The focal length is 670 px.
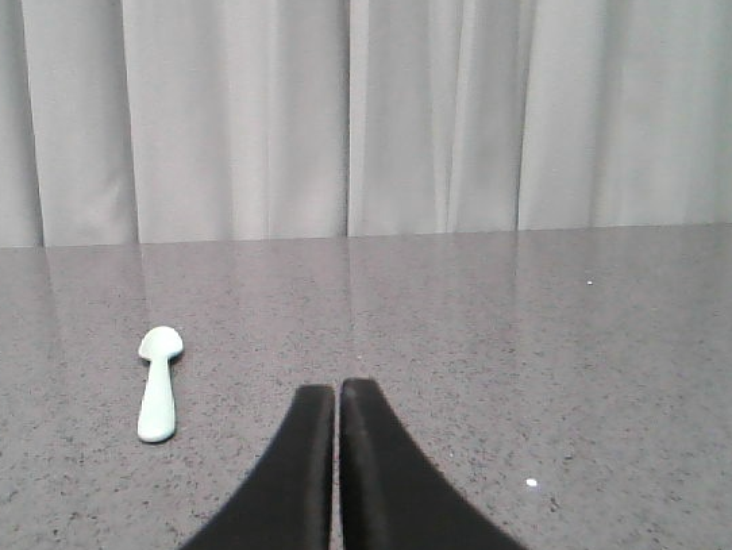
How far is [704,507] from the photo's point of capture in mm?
339

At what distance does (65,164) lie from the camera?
0.81 meters

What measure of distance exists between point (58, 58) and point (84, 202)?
174 millimetres

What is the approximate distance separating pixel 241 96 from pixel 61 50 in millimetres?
216

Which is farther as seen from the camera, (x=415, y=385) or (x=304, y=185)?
(x=304, y=185)

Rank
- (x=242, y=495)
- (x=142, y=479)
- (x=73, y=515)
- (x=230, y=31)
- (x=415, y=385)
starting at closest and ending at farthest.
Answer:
(x=242, y=495)
(x=73, y=515)
(x=142, y=479)
(x=415, y=385)
(x=230, y=31)

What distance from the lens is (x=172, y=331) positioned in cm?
52.3

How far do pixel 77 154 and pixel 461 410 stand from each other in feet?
2.01

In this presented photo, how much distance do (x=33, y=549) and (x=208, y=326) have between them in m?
0.28

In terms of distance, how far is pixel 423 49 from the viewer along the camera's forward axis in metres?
0.84

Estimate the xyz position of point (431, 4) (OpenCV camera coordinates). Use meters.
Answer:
(0.081, -0.336, 0.832)

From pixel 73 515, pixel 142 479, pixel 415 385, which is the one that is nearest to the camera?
pixel 73 515

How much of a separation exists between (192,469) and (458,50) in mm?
638

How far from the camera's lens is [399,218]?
2.921 feet

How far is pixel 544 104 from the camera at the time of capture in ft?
2.82

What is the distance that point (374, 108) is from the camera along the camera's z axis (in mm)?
835

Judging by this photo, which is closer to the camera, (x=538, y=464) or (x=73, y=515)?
(x=73, y=515)

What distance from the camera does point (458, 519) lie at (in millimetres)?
77

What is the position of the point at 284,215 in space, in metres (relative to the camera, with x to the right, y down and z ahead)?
(-0.107, -0.078, 0.870)

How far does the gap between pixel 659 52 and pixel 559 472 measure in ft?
2.31

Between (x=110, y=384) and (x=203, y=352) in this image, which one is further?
(x=203, y=352)

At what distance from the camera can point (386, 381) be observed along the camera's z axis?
1.538ft

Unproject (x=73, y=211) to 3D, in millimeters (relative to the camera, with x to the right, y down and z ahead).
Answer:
(-371, -80, 832)
